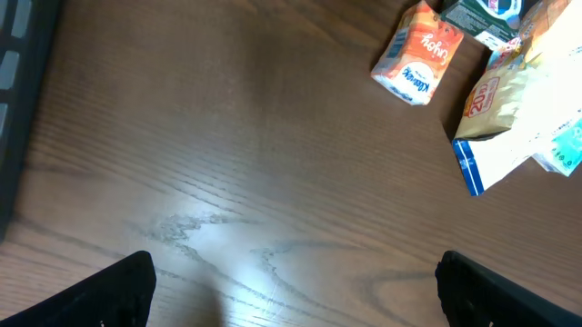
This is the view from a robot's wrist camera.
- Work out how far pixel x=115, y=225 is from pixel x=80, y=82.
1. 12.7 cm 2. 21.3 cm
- 1. 12.7 cm
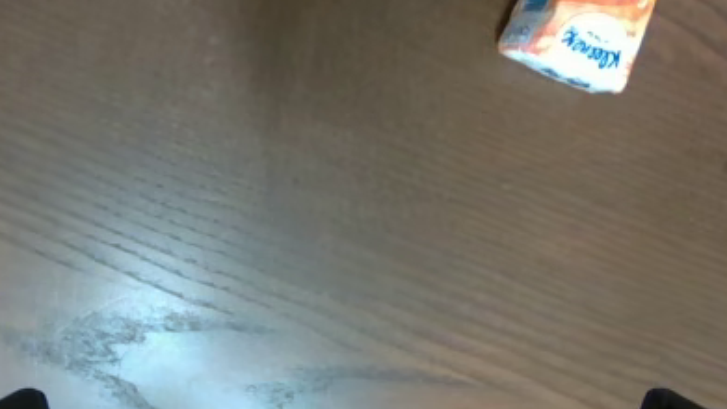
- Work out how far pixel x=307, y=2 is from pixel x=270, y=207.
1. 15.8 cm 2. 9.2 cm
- 2. 9.2 cm
